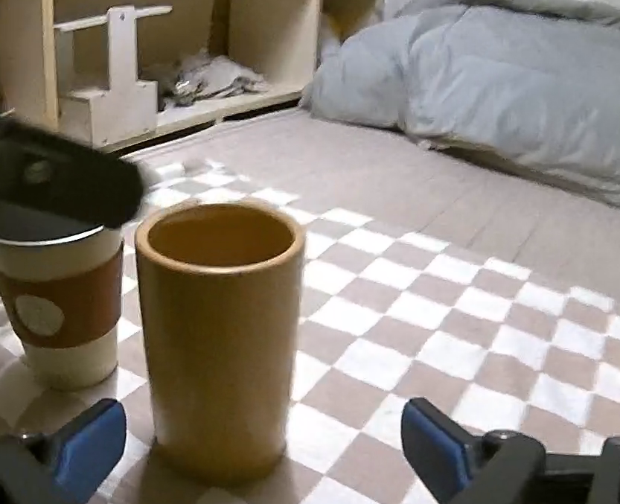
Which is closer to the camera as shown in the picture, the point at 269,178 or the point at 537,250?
the point at 537,250

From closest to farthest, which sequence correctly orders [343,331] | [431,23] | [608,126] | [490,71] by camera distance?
[343,331], [608,126], [490,71], [431,23]

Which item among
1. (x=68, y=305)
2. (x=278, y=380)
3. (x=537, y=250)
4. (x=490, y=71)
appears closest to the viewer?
(x=278, y=380)

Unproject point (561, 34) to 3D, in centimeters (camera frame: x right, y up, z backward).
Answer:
(53.7, 46.1, -102.9)

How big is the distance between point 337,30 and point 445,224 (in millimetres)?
901

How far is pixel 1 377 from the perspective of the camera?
0.996 feet

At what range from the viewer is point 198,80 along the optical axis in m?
1.009

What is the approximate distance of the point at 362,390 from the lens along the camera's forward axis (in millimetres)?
325

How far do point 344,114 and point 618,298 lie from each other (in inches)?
26.11

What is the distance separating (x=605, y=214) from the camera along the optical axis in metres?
0.860

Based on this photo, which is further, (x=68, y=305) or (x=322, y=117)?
(x=322, y=117)

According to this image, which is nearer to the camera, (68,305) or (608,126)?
(68,305)

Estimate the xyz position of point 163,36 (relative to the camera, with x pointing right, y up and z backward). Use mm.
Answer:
(-306, 463, -1092)

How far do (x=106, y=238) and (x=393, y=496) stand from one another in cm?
19.3

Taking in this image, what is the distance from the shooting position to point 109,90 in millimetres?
745

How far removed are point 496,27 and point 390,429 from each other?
101.3 centimetres

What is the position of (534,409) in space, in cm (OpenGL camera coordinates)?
(14.0, -9.6, -31.5)

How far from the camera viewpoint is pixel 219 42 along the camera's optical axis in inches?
51.17

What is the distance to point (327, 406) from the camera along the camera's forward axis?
311 mm

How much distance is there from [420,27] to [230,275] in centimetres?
103.5

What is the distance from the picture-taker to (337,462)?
0.273 meters

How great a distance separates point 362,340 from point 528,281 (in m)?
0.181

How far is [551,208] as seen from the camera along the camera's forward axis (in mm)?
854
